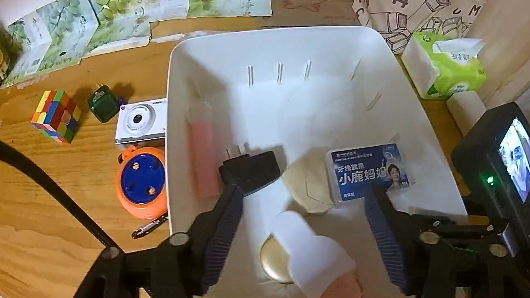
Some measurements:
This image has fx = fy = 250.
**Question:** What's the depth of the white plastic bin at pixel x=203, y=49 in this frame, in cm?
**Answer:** 25.3 centimetres

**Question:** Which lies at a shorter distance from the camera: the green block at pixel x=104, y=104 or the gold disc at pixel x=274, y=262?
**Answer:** The gold disc

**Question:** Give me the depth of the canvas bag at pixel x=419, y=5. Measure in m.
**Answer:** 0.313 metres

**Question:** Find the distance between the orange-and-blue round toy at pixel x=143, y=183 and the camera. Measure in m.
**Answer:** 0.210 metres

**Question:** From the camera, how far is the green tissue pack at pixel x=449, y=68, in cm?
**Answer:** 32.2 centimetres

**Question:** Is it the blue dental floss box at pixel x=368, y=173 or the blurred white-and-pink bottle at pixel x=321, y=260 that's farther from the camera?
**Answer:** The blue dental floss box

